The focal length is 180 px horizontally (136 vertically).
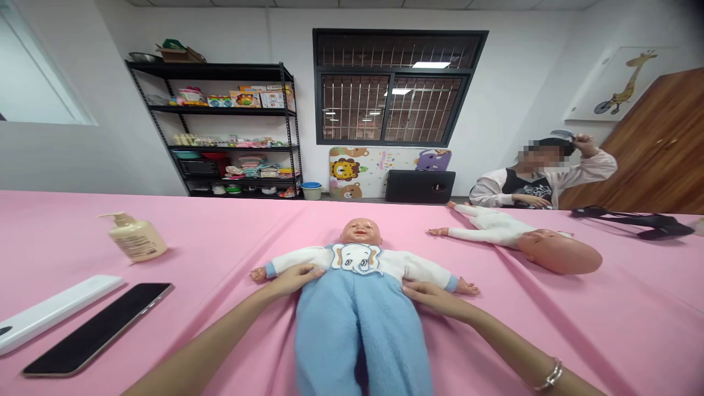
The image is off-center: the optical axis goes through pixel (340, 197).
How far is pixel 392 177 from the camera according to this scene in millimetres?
2420

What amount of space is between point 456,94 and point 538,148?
1488 mm

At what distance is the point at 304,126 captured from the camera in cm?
209.8

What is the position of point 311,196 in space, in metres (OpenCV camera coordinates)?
(-0.396, -0.012, 2.371)

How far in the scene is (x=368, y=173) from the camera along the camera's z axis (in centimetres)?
235.7

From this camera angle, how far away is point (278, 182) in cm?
235.6

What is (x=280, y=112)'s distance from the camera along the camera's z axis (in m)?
1.762

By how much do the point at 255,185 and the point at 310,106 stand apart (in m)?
1.496

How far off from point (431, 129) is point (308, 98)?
1699 millimetres

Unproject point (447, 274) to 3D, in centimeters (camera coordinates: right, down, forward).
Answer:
(23.3, 22.0, 38.0)

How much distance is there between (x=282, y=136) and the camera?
7.235 feet

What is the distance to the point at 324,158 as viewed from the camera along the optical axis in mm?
2215

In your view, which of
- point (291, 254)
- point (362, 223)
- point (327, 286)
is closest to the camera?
point (327, 286)

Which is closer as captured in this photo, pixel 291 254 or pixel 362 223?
pixel 291 254

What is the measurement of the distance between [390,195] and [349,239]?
7.129ft

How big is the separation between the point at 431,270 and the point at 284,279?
311 mm

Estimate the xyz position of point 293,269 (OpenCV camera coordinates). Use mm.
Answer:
(-97, 198, 362)

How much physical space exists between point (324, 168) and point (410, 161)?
3.798ft

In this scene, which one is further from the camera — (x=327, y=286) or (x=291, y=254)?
(x=291, y=254)

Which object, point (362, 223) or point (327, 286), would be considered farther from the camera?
point (362, 223)

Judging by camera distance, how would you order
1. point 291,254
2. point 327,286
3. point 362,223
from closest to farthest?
1. point 327,286
2. point 291,254
3. point 362,223

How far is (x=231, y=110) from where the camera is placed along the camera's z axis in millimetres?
1986

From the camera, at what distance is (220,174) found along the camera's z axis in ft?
7.618
